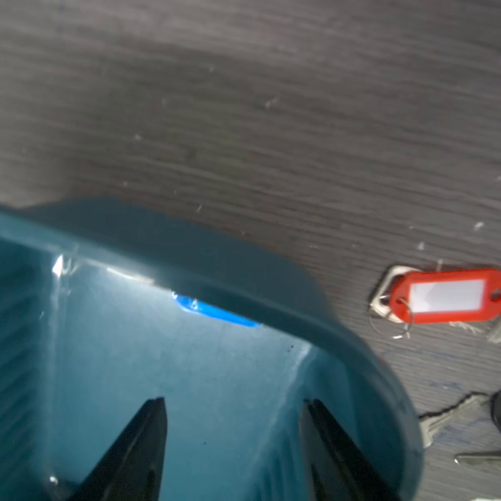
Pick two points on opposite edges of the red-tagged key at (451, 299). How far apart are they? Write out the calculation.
Actual size ≈ 2.2 cm
Edge pixels: (450, 271), (452, 321)
Size in pixels = √((452 − 450)² + (321 − 271)²) = 50 px
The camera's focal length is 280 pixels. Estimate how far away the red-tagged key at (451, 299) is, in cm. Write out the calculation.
Depth = focal length × actual size ÷ size in pixels = 280 × 2.2 ÷ 50 = 12.3 cm
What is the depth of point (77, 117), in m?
0.12
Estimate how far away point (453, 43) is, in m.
0.09
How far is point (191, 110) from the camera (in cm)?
11.0
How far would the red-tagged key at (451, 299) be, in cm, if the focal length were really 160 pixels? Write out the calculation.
Depth = focal length × actual size ÷ size in pixels = 160 × 2.2 ÷ 50 = 7.0 cm
